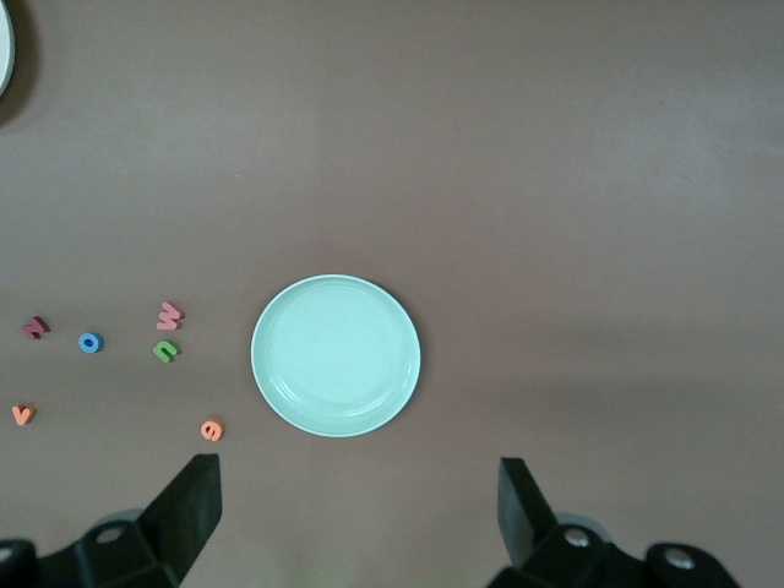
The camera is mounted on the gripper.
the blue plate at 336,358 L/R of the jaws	Left
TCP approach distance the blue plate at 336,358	40.9 centimetres
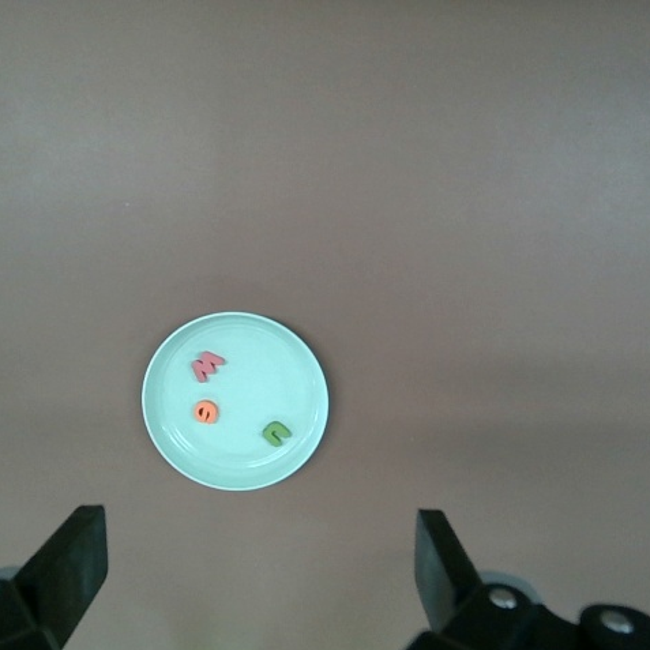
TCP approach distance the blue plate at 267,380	41.1 centimetres
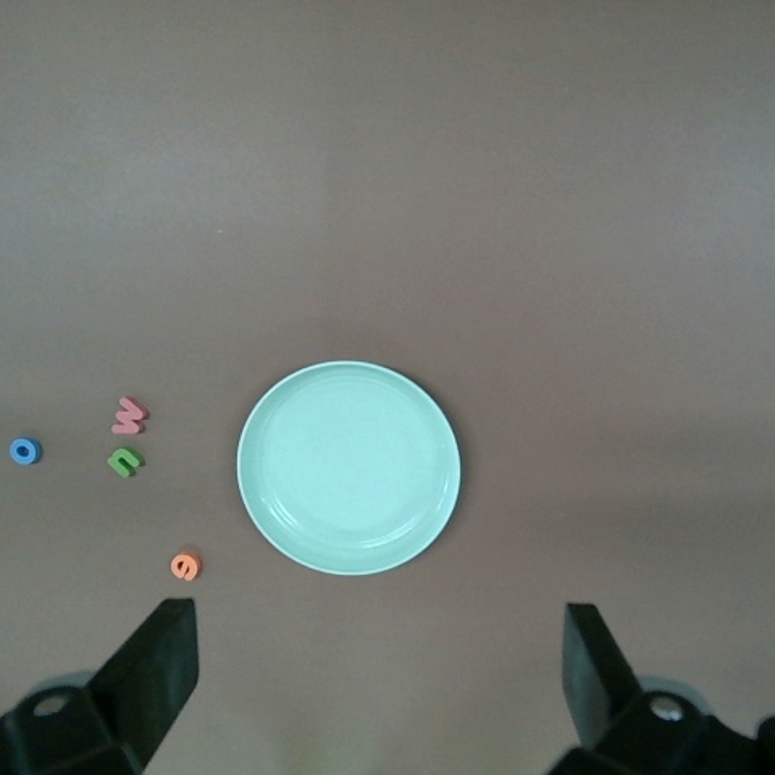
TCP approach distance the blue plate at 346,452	40.8 centimetres
